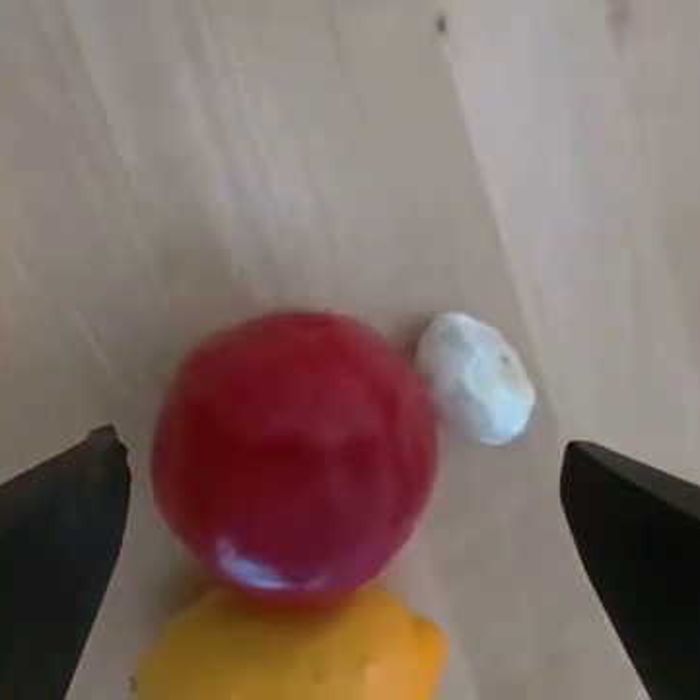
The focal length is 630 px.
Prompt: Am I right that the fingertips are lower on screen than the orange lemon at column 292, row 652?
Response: No

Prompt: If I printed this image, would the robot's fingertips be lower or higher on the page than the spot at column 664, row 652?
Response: Higher

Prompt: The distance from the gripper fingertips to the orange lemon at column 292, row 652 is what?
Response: 62 mm

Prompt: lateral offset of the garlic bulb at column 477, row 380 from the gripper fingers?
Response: 33 mm to the right

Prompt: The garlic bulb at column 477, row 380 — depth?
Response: 153 mm

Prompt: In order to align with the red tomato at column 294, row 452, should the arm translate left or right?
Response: Left

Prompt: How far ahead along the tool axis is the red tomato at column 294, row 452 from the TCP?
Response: 10 mm

